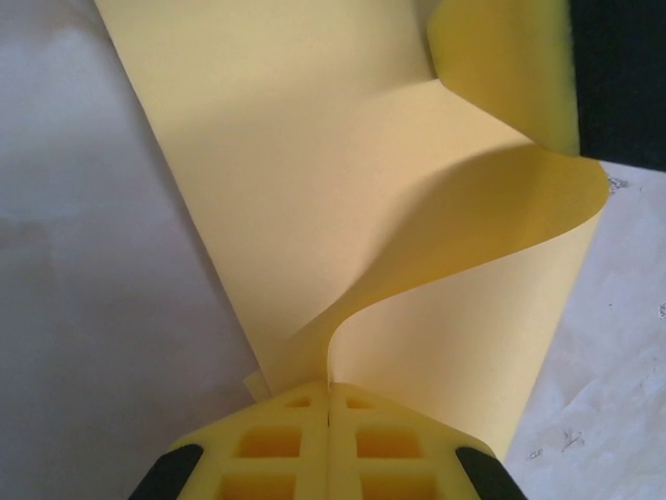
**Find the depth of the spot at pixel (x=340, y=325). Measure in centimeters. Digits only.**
9.2

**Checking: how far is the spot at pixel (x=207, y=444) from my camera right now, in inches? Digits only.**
2.5

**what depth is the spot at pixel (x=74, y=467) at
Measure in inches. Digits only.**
3.0

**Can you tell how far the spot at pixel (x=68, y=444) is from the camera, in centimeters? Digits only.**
7.6

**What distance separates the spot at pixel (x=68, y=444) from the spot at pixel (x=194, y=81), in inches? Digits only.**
2.8

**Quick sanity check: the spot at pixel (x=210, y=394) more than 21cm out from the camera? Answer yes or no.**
no

